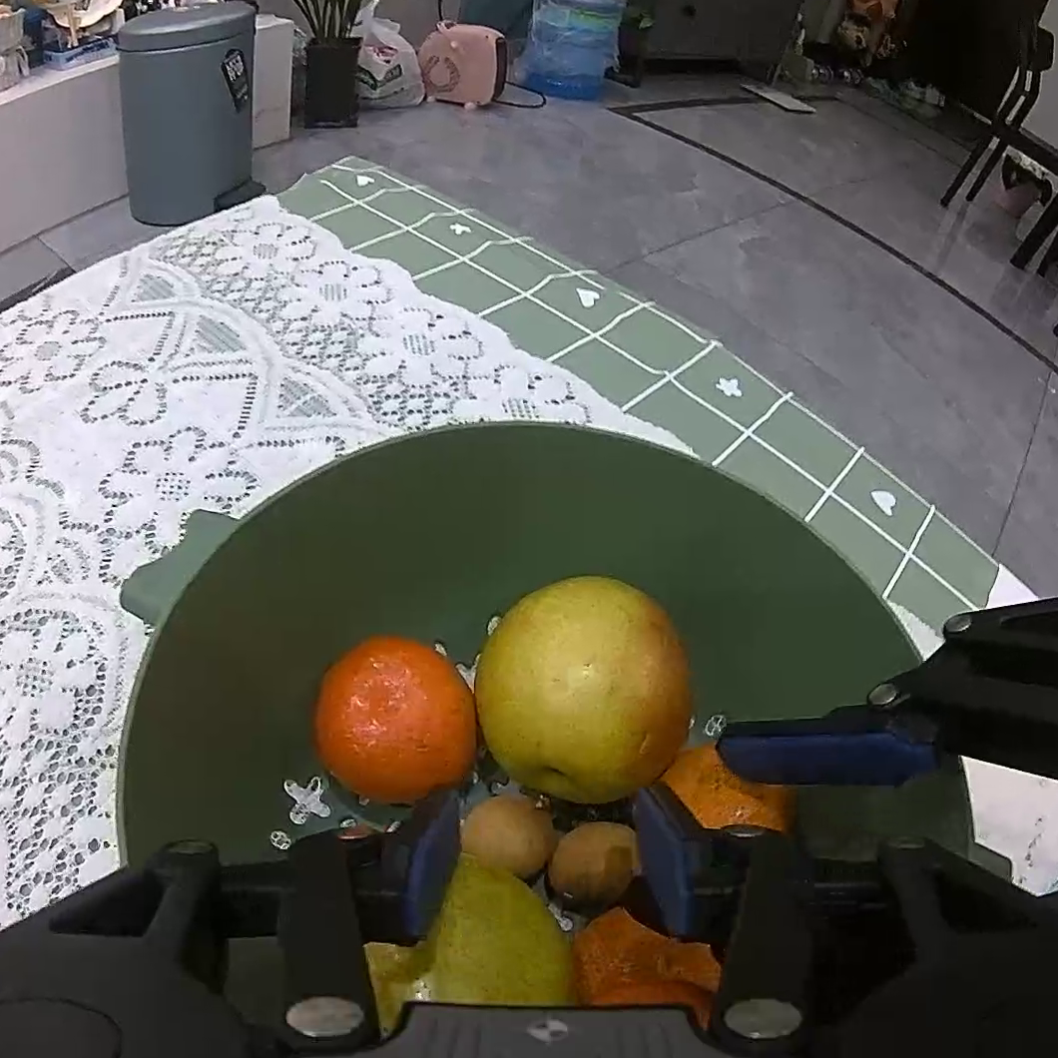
Estimate the large apple at (584, 703)'s real width, not how big it looks in the image.
Answer: 5.9 centimeters
Where along the depth axis is the small round brown fruit at (595, 860), counting from the camera?
Answer: 19.8 centimeters
